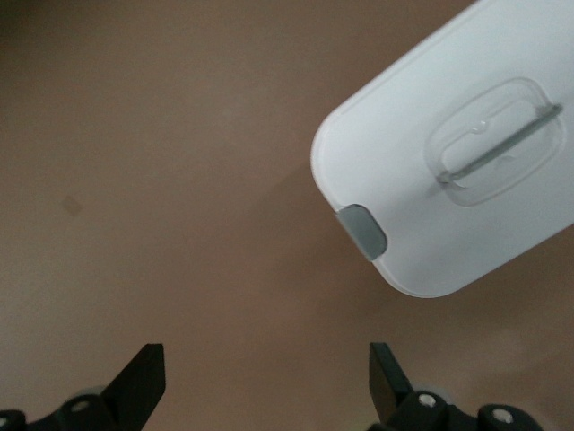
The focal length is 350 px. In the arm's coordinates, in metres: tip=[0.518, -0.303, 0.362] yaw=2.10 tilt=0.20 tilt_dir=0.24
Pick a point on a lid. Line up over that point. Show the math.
Lid: pixel (421, 189)
Where the gripper would land: (297, 193)
Offset right in the image ≈ 0.134 m
Offset up in the image ≈ 0.034 m
Image right, in the arm's axes = (cos(yaw), sin(yaw)) = (cos(2.10), sin(2.10)) = (-0.505, 0.863)
Image up, in the arm's axes = (-sin(yaw), cos(yaw)) = (-0.863, -0.505)
Move = offset right × image right + offset up × image up = 0.134 × (-0.505, 0.863) + 0.034 × (-0.863, -0.505) = (-0.097, 0.098) m
Target = tip + move = (0.518, -0.303) + (-0.097, 0.098) = (0.421, -0.205) m
Length of the move = √((-0.097)² + 0.098²) = 0.138 m
Lined up before moving (within 0.02 m)? 0.138 ≥ 0.02, so no
